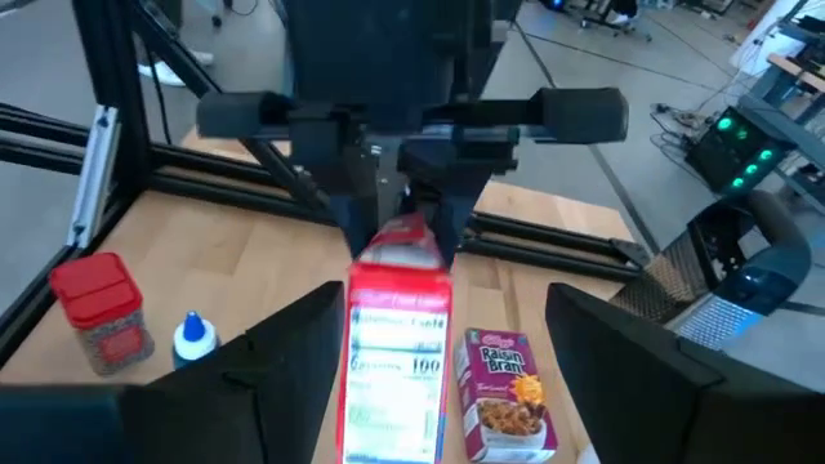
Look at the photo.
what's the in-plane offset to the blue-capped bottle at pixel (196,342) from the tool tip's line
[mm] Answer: Left by 167mm and down by 127mm.
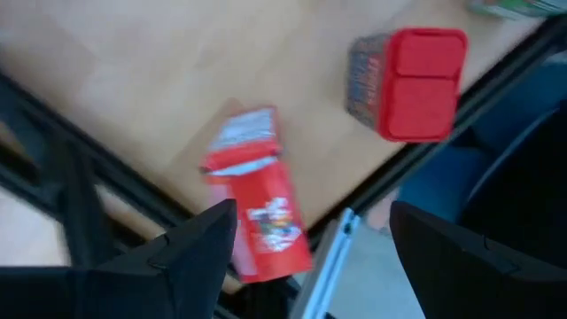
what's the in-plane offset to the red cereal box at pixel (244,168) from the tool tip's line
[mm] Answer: Left by 29mm and up by 8mm.
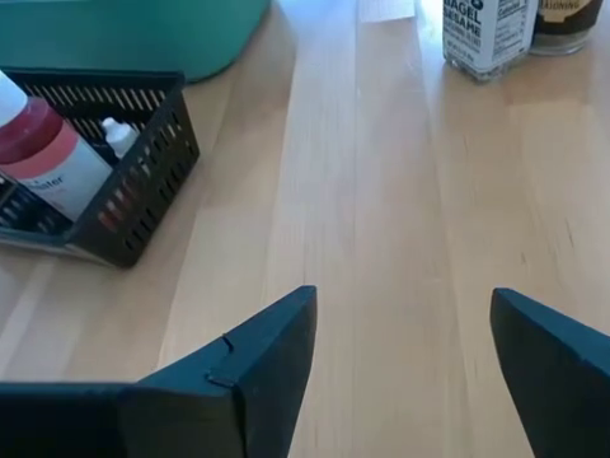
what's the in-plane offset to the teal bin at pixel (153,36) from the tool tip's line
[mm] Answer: Left by 151mm and up by 86mm.
